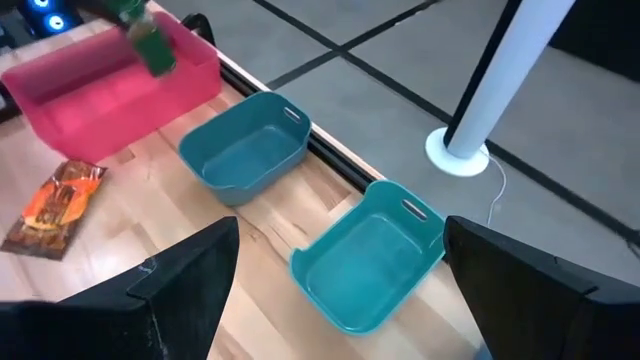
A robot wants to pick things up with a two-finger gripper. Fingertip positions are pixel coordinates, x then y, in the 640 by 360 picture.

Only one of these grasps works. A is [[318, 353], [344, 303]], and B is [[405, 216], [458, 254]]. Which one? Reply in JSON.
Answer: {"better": "A", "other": "finger_hits_object"}

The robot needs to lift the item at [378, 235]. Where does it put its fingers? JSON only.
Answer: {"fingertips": [[374, 252], [428, 296]]}

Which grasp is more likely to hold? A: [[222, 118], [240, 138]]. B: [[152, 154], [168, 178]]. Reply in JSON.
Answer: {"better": "A", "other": "misses"}

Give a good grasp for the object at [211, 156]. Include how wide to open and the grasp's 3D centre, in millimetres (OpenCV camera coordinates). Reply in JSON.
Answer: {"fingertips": [[283, 150], [309, 172]], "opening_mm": 51, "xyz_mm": [-29, -23, 425]}

